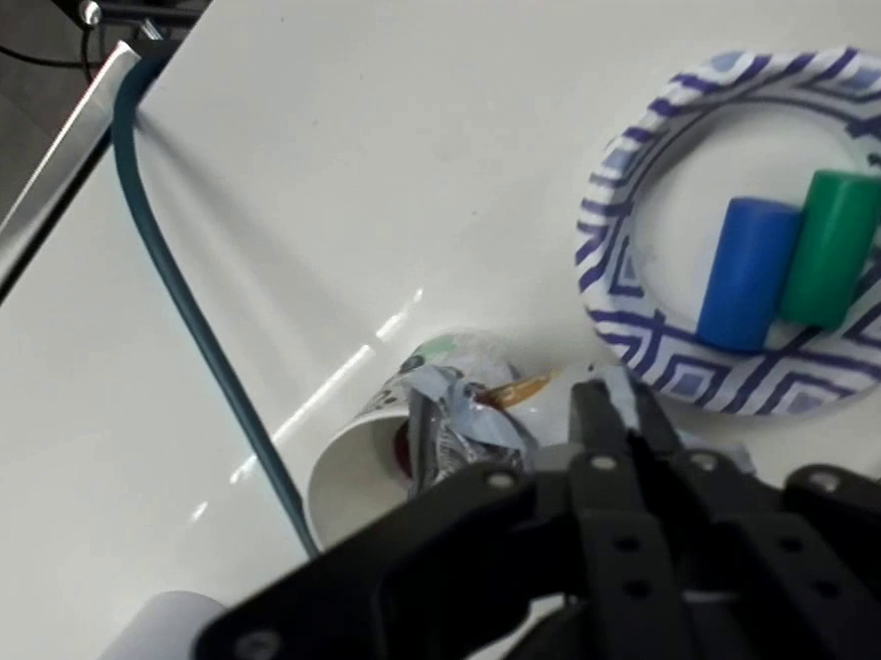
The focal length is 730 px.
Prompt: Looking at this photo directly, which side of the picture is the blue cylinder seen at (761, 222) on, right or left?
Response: Right.

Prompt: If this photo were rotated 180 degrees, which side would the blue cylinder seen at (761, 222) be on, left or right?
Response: Left.

